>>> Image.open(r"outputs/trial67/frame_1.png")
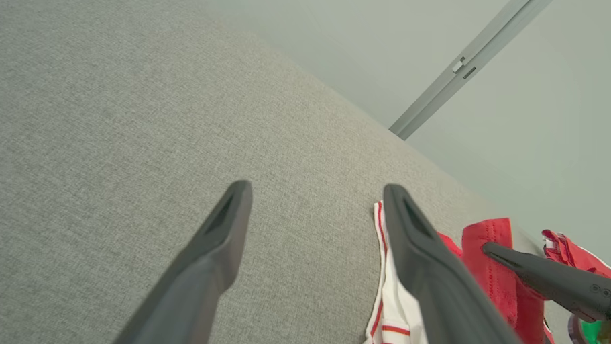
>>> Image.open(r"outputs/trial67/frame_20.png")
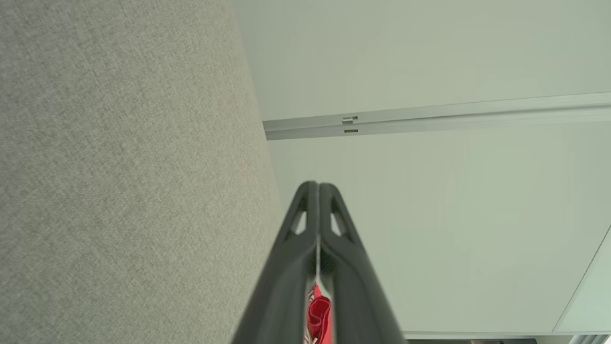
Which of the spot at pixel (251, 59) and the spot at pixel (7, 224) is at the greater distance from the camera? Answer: the spot at pixel (251, 59)
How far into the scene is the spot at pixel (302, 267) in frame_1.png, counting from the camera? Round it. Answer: 24 cm
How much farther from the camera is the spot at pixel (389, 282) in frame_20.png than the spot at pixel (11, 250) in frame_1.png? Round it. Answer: 100 cm
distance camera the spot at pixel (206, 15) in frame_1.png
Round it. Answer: 42 cm
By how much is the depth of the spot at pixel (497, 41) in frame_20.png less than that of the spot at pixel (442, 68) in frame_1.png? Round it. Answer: 10 cm
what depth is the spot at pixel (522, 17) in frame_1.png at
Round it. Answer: 69 cm
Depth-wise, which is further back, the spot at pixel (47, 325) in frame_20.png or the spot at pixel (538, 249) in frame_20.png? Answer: the spot at pixel (538, 249) in frame_20.png
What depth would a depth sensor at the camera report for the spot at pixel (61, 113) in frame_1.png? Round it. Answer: 21 cm
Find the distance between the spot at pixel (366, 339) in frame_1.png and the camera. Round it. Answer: 23 cm
